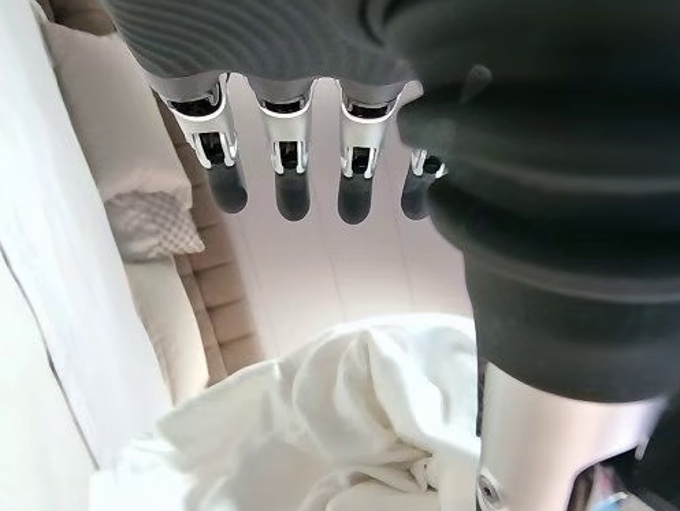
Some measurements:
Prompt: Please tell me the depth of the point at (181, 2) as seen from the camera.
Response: Somewhere near 7.4 cm.

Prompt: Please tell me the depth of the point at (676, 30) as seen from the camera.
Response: Somewhere near 4.5 cm.

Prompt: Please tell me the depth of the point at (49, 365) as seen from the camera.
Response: Somewhere near 76.9 cm.

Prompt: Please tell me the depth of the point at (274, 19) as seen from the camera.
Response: Somewhere near 7.3 cm.

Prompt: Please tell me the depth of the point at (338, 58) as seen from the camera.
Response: Somewhere near 8.1 cm.

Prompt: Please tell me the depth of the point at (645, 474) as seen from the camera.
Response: Somewhere near 9.9 cm.

